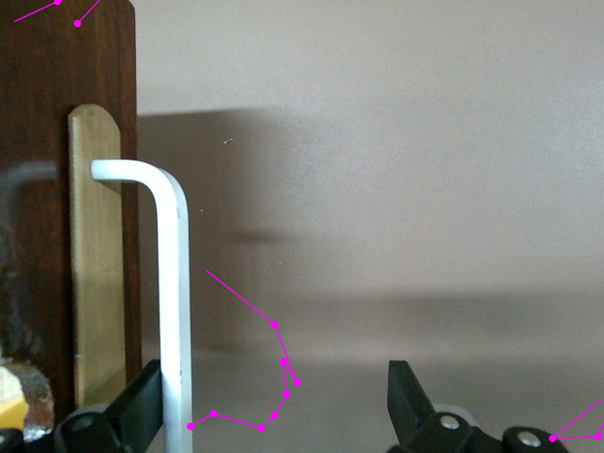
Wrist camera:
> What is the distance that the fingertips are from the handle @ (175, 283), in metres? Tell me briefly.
Around 0.064 m, I'd say.
